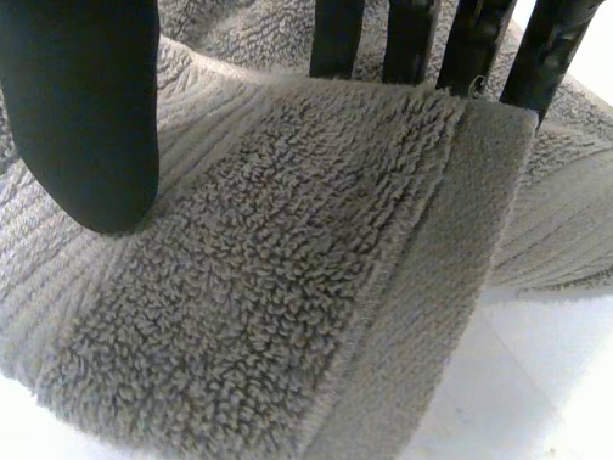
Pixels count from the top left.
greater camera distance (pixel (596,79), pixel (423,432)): Pixel (596,79).
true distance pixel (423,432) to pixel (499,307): 0.048 m.
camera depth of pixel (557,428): 0.138 m.
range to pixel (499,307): 0.152 m.
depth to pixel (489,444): 0.132 m.
